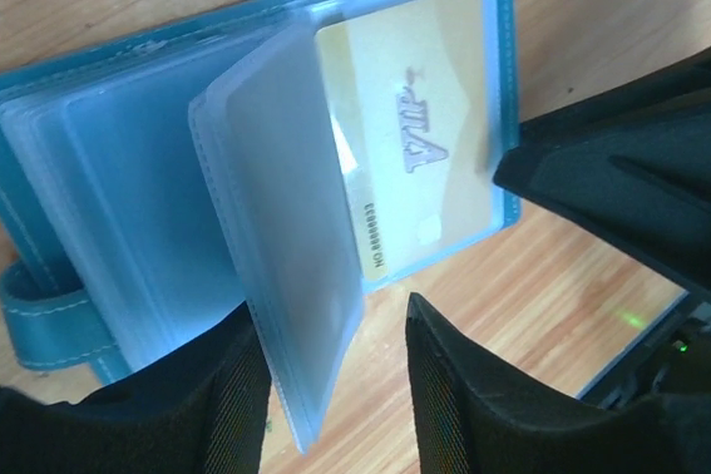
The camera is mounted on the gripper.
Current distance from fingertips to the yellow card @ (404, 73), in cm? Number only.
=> 6.6
